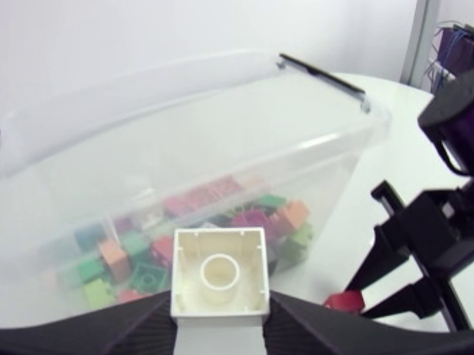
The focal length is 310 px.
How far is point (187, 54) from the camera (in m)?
0.551
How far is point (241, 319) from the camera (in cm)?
9.0
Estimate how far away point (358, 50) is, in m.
0.881
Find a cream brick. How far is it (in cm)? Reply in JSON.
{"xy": [220, 270], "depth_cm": 9.9}
